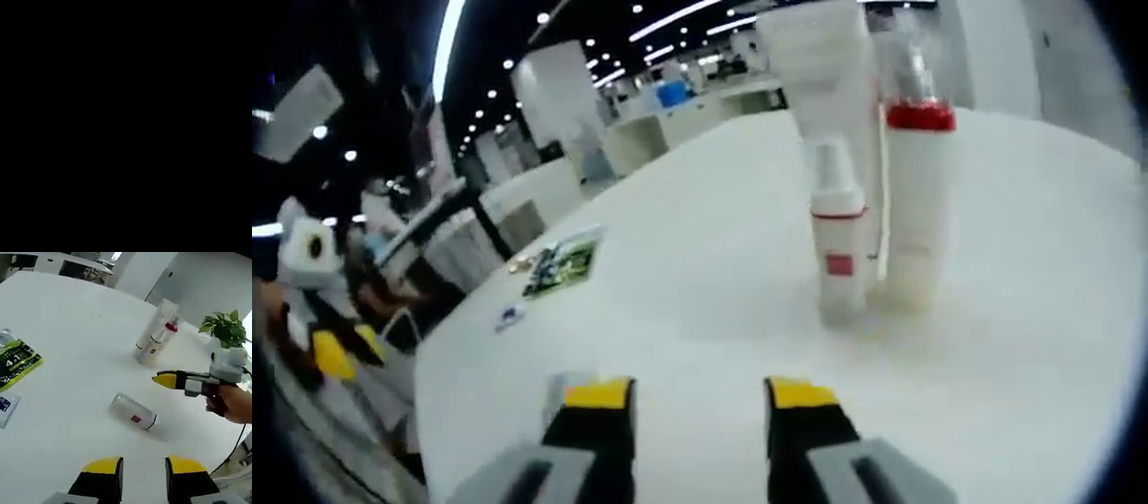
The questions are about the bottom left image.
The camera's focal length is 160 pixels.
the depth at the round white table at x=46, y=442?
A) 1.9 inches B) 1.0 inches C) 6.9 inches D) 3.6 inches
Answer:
C
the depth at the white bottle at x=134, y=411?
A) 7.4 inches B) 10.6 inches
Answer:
B
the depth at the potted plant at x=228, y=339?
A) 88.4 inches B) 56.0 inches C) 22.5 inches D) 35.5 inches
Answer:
D
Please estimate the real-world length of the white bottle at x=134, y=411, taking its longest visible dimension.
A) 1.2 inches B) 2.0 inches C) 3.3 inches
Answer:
C
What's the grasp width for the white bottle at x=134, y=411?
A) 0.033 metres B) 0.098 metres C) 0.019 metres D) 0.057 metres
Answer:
A
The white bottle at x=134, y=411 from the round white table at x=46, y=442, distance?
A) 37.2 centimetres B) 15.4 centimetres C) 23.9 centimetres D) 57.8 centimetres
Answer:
B
